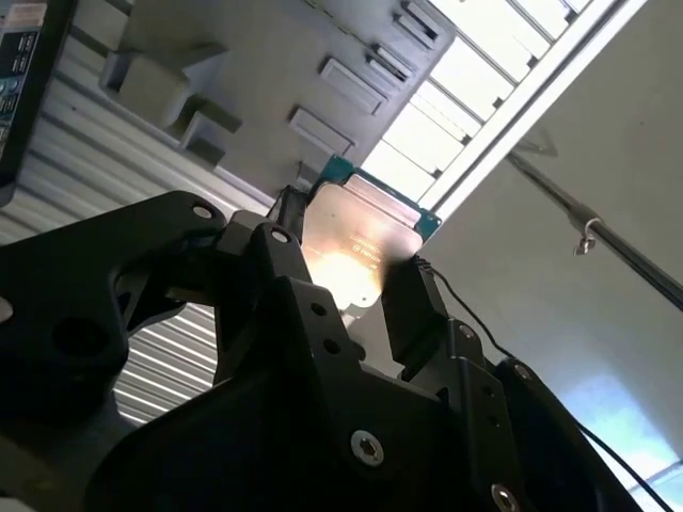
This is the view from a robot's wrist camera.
**Give me the direct distance from the fixture plate at 247,86 to the cpu at 358,240.
a. 261 mm b. 33 mm c. 132 mm d. 66 mm**
a

**what depth is the cpu at 358,240 at
a. 144 mm b. 97 mm**
a

**Pixel 667,449 or the fixture plate at 247,86: which one is nearer the camera?
a. the fixture plate at 247,86 b. pixel 667,449**
a

**Report the depth difference of pixel 584,75 with respect to pixel 295,147.
a. 1518 mm b. 757 mm**
b

**Using depth, how far is pixel 667,449 from pixel 584,75?
a. 1198 mm b. 1898 mm**
b

**is pixel 667,17 closer than 700 mm to the camera
a. Yes b. No**
b

**Depth-wise, how much farther is pixel 570,282 than pixel 419,65?
a. 1136 mm b. 595 mm**
a

**Give me the range from the camera to pixel 527,395.
a. 104 mm b. 224 mm c. 70 mm d. 153 mm**
a

